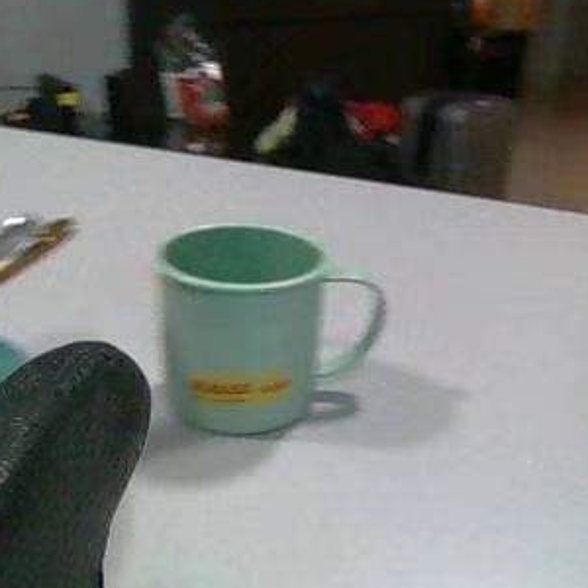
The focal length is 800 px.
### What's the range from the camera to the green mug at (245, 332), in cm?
Approximately 35.0 centimetres.

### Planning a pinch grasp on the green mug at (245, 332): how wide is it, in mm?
110 millimetres or so.

